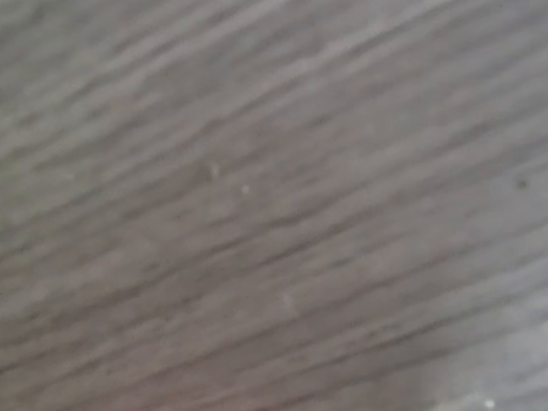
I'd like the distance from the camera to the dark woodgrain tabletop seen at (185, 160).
I'd say 7.0 centimetres.
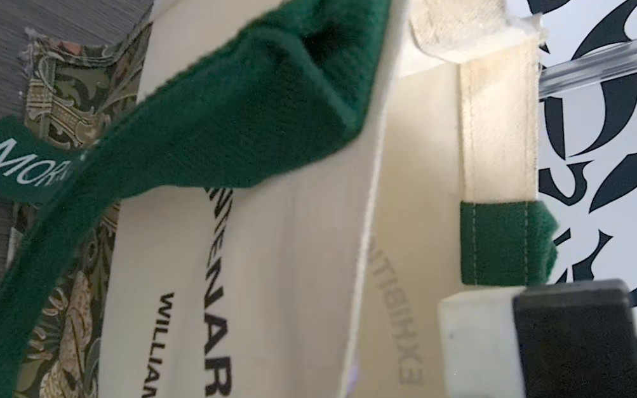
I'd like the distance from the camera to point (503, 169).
I'd say 23.8 centimetres.
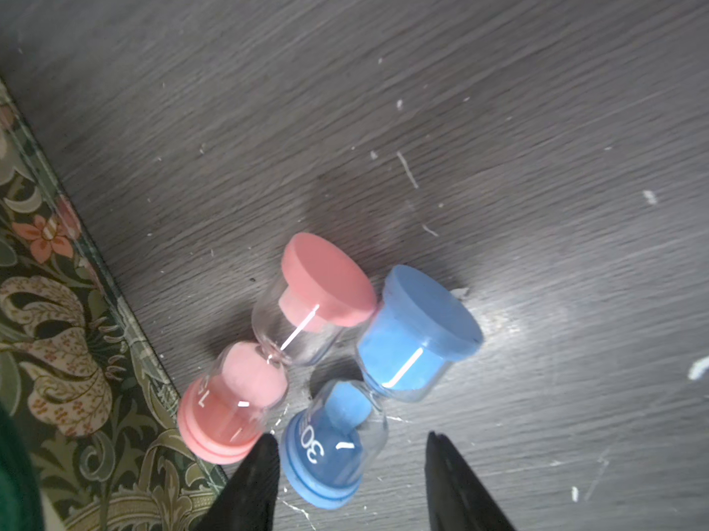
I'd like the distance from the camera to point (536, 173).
I'd say 13.1 centimetres.
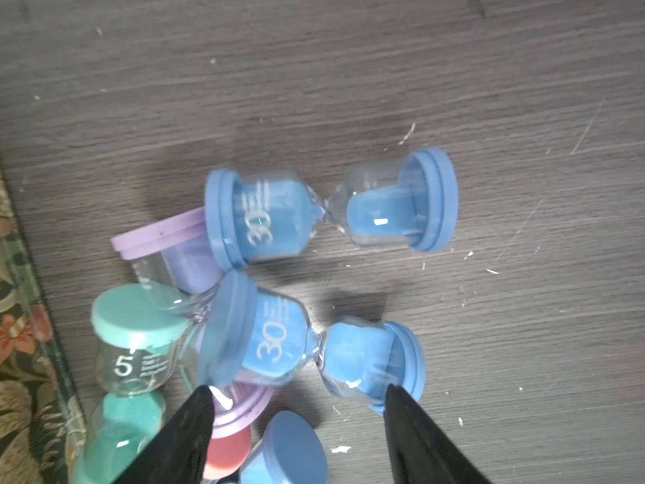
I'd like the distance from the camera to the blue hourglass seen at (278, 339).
I'd say 11.6 centimetres.
